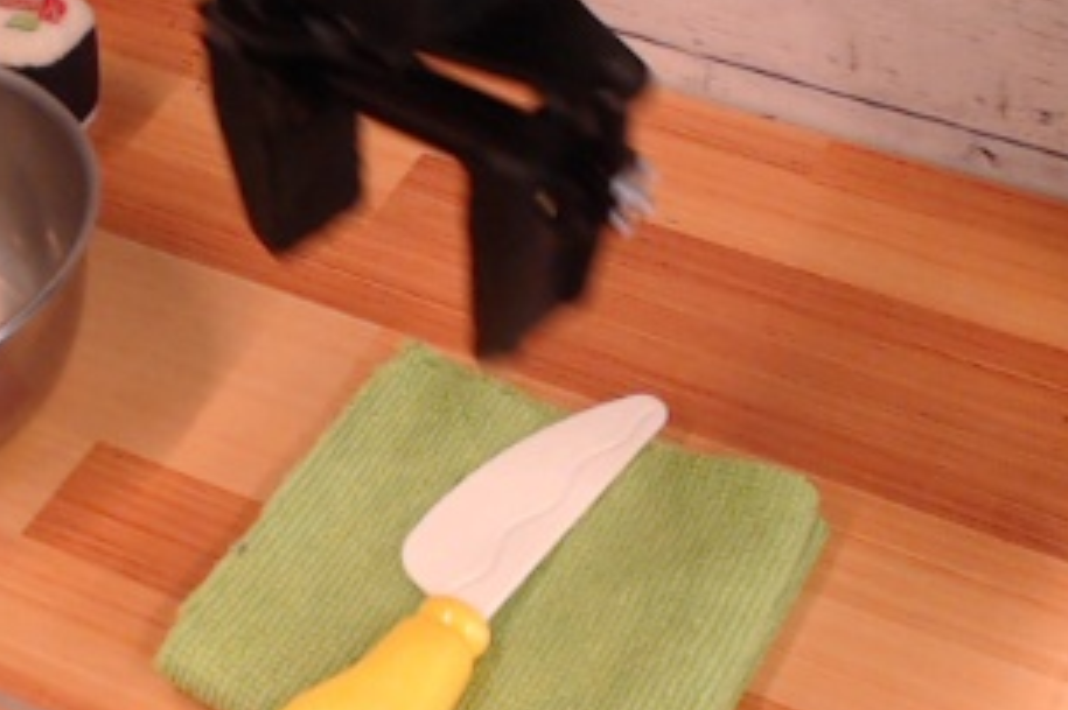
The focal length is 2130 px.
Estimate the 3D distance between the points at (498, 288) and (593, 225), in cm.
2.4
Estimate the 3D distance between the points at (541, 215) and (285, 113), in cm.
6.7
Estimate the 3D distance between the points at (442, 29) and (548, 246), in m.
0.042
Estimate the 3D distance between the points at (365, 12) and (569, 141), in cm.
4.2
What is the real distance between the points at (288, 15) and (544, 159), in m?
0.071
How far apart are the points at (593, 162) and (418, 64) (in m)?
0.044
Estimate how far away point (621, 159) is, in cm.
36.3
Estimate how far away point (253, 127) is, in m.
0.404
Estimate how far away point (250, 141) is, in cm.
40.8
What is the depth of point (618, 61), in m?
0.355
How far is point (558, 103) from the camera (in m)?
0.366
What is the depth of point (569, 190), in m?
0.369
